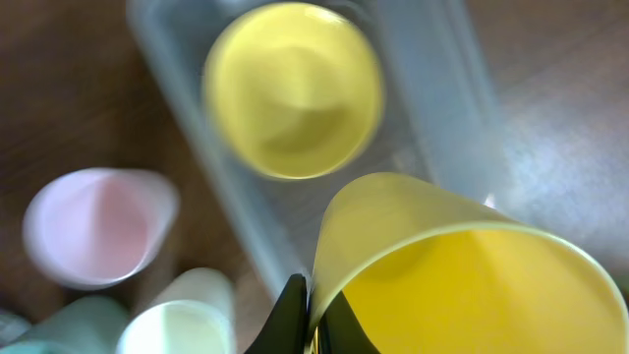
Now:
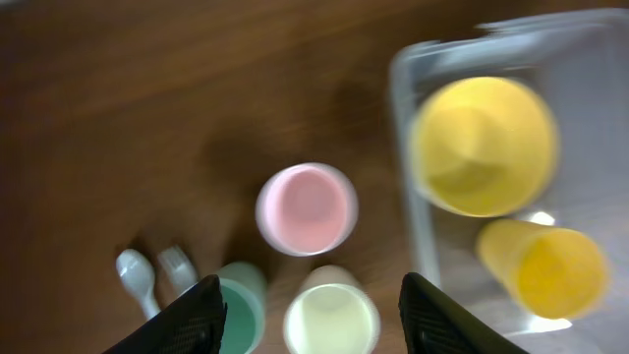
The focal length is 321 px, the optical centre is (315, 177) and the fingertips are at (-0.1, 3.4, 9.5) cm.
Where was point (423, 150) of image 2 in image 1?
[240, 114]
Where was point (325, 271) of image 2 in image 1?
[179, 281]
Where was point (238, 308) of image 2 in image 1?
out of view
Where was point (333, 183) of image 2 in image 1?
[125, 185]
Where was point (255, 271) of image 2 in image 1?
[105, 304]
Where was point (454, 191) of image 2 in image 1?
[294, 152]
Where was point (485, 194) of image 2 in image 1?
[330, 145]
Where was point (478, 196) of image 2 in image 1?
[322, 149]
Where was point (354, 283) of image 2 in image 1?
[215, 286]
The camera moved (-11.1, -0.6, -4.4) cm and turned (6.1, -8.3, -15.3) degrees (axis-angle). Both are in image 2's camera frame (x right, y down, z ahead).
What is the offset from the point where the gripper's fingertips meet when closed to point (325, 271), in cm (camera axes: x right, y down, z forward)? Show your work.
Same point in image 1: (179, 281)
Lens distortion: small
With the camera's turn undone = (179, 281) rotated by (-6.1, 8.3, 15.3) degrees = (201, 280)
Parallax in x = 201 − 325 = -124 px
Pixels from centre = 201 − 315 = -114 px
Depth = (focal length × move right − pixels from centre × move ahead) / parallax = (321 × (-11.1) − (-114) × (-4.4)) / (-124) = (-3563.1 − 501.6) / (-124) = -4064.7 / (-124) = 32.8 cm
Right of the camera = (x − centre x) × depth / focal length = (325 − 315) × 32.8 / 321 = 1.0 cm
Down from the camera = (y − centre y) × depth / focal length = (271 − 177) × 32.8 / 321 = 9.6 cm
Offset = (right, down, depth) − fingertips = (1.0, 9.6, 32.8) − (-0.1, 3.4, 9.5) = (1.1, 6.2, 23.3) cm
If I closed now, would that point be between the fingertips? no
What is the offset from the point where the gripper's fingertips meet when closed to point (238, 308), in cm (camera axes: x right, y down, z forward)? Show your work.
Same point in image 1: out of view, so can't triangulate
Depth by eye ≈ 28.0 cm
Right of the camera = (x − centre x) × depth / focal length = (238 − 315) × 28.0 / 321 = -6.7 cm
Down from the camera = (y − centre y) × depth / focal length = (308 − 177) × 28.0 / 321 = 11.4 cm
Offset = (right, down, depth) − fingertips = (-6.7, 11.4, 28.0) − (-0.1, 3.4, 9.5) = (-6.6, 8.0, 18.5) cm
If I closed now, would that point be between the fingertips? no
